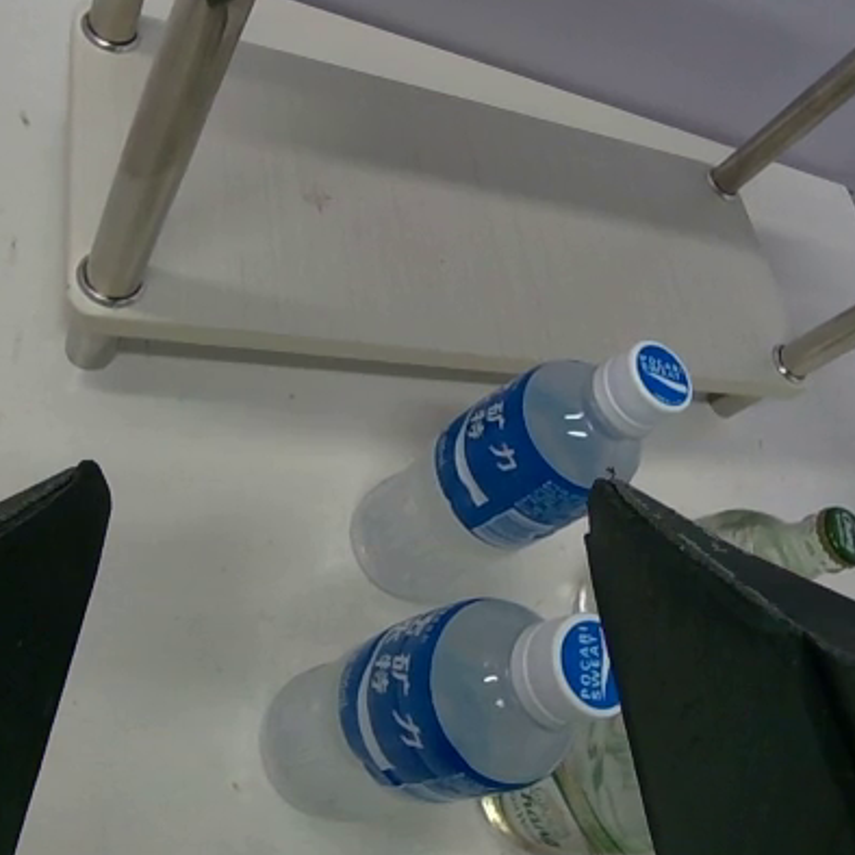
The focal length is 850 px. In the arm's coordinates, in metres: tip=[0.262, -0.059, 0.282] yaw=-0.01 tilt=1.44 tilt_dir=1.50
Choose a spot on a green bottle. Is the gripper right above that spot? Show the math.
Green bottle: at (584, 812)
Spot straight below the gripper: (87, 728)
Gap right in the picture ≈ 0.196 m
Gap up in the picture ≈ -0.028 m
Picture right, in the arm's axes = (cos(yaw), sin(yaw)) = (cos(-0.01), sin(-0.01)) = (1.000, -0.010)
Picture up, in the arm's axes = (-sin(yaw), cos(yaw)) = (0.010, 1.000)
Move = gap right × picture right + gap up × picture up = 0.196 × (1.000, -0.010) + (-0.028) × (0.010, 1.000) = (0.196, -0.030) m
Goal = tip + move = (0.262, -0.059) + (0.196, -0.030) = (0.458, -0.089) m
Distance to move = √(0.196² + (-0.030)²) = 0.198 m
Lined up (within 0.02 m)? 0.198 ≥ 0.02, so no
